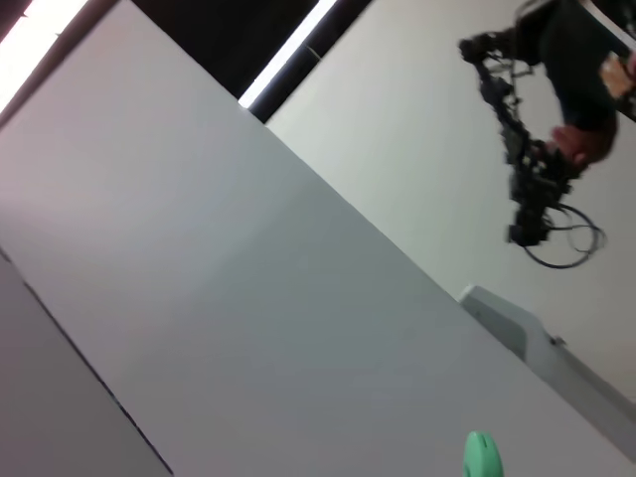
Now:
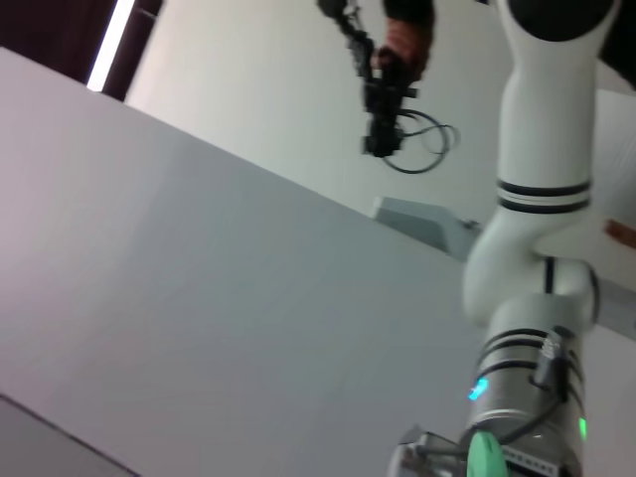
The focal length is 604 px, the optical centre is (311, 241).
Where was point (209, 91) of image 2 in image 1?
[342, 137]
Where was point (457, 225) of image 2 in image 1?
[543, 337]
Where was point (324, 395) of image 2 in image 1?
[359, 451]
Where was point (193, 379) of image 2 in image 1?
[246, 392]
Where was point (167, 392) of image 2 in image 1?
[220, 395]
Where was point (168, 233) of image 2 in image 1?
[269, 254]
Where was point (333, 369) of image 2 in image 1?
[376, 430]
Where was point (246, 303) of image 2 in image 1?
[316, 340]
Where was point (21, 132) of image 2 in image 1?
[177, 130]
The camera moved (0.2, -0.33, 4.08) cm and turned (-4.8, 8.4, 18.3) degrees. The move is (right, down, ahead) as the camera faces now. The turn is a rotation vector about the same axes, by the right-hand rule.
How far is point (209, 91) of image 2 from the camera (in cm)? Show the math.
Match in image 1: (342, 137)
Lens distortion: small
Corrected for the turn = (342, 137) rotated by (4.8, -8.4, -18.3) degrees = (211, 93)
Disparity in x = 211 - 209 = 2 px, too small to triangulate
Depth by eye ~ 299.6 cm
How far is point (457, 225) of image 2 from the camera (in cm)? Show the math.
Match in image 1: (543, 337)
Lens distortion: small
Corrected for the turn = (543, 337) rotated by (4.8, -8.4, -18.3) degrees = (456, 223)
Disparity in y = 223 - 225 = -2 px, too small to triangulate
Depth by eye ~ 234.0 cm
